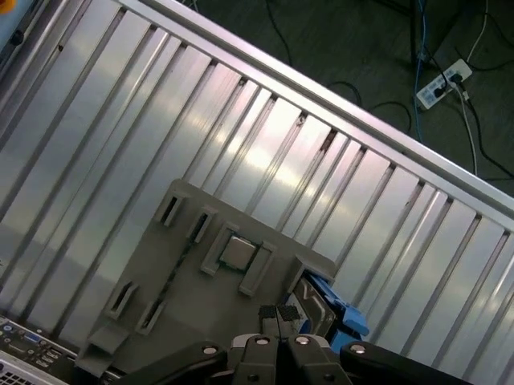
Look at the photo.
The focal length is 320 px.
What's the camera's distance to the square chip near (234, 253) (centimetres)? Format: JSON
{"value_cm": 34.4}
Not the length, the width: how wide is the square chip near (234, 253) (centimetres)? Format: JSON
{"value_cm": 3.1}
